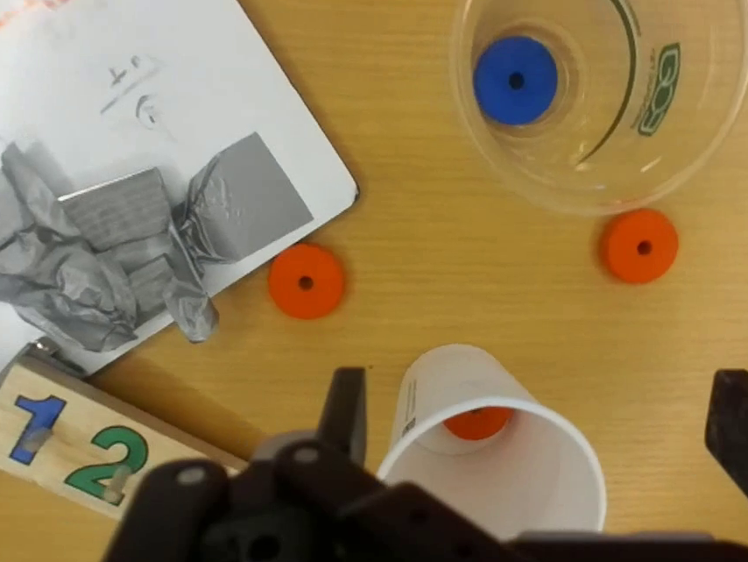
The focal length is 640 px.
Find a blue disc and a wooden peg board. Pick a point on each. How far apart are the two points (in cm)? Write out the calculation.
Blue disc: at (515, 80), depth ≈ 29.0 cm
Wooden peg board: at (74, 431), depth ≈ 29.8 cm
Difference across the image ≈ 25.9 cm
Depth difference = 29.8 - 29.0 = 0.8 cm
Distance = √(difference across the image² + depth difference²) = √(25.9² + 0.8²) = 25.9 cm
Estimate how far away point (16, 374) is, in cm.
28.7
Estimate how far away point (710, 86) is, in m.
0.303
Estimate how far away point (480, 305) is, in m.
0.325
